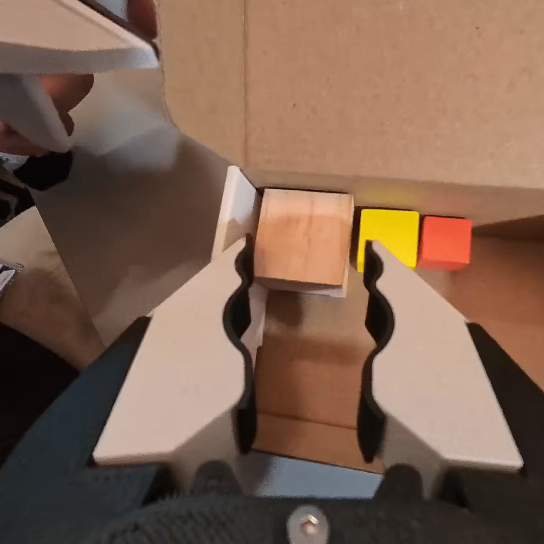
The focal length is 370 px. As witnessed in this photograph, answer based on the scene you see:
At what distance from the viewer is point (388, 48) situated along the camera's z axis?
0.117m

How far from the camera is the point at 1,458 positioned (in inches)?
8.87

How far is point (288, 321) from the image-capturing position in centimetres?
18.8

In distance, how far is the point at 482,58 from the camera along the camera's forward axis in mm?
111

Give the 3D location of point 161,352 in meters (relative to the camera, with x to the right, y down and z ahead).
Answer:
(-0.024, 0.018, 0.085)

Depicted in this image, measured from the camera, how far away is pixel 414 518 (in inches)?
1.93

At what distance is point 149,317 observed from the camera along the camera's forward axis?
0.318 ft

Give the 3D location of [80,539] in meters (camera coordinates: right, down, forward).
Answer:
(-0.026, 0.038, 0.055)

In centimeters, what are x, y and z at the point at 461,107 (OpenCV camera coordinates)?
(6.4, -5.5, 11.7)

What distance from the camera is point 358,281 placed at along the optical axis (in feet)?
0.599

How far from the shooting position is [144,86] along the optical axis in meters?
0.238

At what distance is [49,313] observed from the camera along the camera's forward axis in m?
0.319
